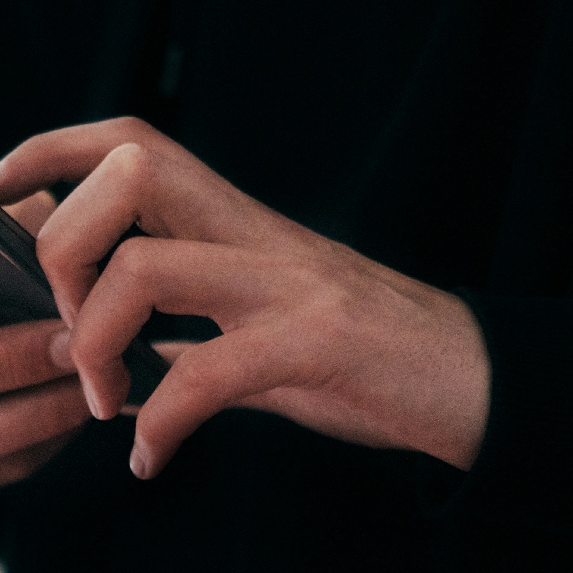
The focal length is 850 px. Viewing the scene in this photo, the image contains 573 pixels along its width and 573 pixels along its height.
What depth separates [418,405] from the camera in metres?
0.35

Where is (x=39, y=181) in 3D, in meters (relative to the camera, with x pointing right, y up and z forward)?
(-0.12, 0.05, 0.43)

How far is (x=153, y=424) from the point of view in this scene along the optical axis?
34 centimetres

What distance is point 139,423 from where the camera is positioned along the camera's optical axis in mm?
344

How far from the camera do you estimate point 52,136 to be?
0.41m

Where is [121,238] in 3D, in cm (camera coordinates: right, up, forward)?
(-7, 2, 38)

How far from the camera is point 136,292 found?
1.09 ft

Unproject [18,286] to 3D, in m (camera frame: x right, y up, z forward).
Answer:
(-0.13, 0.00, 0.40)

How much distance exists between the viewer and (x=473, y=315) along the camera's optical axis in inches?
14.5

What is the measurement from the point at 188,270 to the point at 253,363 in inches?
1.7

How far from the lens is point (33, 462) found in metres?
0.52

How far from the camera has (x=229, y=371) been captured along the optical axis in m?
0.33

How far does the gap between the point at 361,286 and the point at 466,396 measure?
6cm

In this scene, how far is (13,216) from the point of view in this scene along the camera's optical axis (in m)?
0.47

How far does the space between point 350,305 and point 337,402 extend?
10 cm

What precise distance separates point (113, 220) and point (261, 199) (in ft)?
0.78
